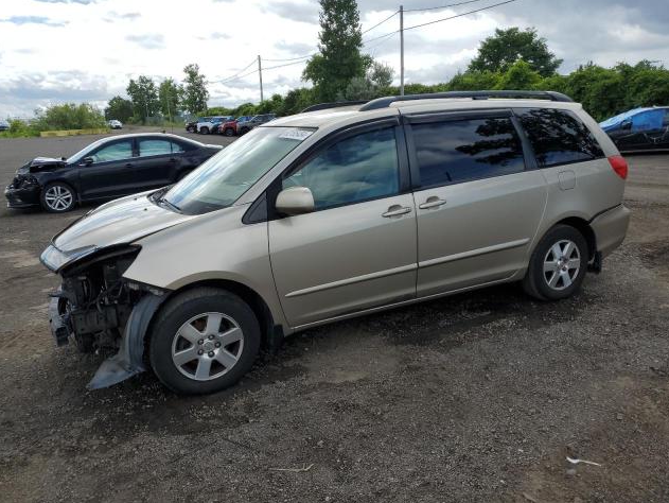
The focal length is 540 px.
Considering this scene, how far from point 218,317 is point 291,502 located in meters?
1.27

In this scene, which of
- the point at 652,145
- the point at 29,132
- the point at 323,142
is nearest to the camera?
the point at 323,142

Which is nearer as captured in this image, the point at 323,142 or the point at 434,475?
the point at 434,475

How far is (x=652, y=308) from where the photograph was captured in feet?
14.9

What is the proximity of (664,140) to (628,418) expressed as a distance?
15164 millimetres

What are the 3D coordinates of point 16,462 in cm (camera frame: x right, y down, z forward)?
(-170, 112, 290)

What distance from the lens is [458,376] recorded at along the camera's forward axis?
11.7ft

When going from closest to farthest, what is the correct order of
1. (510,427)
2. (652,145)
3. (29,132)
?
1. (510,427)
2. (652,145)
3. (29,132)

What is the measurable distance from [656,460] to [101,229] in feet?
11.6

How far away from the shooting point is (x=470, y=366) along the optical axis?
3.68 metres

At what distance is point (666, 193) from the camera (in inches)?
378

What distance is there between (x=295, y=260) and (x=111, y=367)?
131cm

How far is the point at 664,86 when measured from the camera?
63.3ft

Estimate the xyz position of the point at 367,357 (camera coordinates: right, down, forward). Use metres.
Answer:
(0.24, 0.76, 3.89)

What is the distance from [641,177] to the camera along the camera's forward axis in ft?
38.1

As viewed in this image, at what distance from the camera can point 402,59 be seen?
35386 millimetres

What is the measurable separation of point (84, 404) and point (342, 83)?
4902cm

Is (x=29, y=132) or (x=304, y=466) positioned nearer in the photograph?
(x=304, y=466)

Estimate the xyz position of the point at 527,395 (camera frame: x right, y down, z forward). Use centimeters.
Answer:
(117, 87, 329)

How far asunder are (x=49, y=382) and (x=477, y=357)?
2.98m

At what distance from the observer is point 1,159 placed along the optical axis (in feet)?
86.3

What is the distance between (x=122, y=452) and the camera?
116 inches

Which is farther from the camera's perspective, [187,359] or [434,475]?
[187,359]
